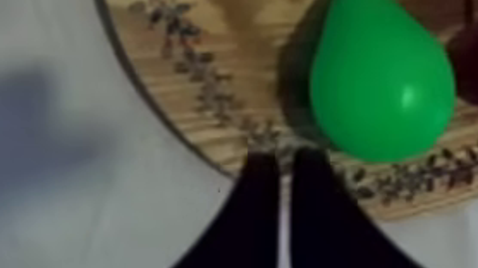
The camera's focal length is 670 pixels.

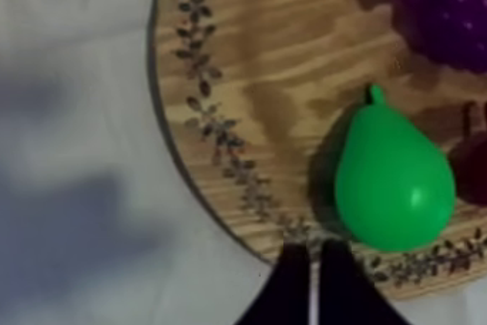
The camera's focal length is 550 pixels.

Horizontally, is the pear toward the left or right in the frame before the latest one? right
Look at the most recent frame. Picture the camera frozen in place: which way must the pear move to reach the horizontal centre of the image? left
